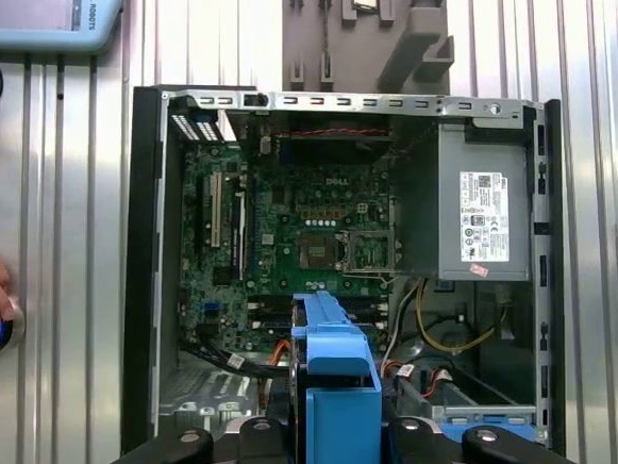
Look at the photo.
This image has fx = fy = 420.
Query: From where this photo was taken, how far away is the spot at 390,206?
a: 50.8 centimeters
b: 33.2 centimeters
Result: a
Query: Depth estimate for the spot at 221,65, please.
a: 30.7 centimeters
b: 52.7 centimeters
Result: b
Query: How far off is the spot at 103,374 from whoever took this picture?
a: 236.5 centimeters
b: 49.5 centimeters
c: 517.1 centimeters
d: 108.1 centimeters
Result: b
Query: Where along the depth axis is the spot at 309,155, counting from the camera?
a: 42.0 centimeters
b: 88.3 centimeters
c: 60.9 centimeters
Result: a
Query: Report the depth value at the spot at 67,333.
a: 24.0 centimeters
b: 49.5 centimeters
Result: b
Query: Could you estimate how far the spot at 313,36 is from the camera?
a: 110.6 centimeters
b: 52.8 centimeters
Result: b
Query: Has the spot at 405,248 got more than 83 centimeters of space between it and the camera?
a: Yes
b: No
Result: b
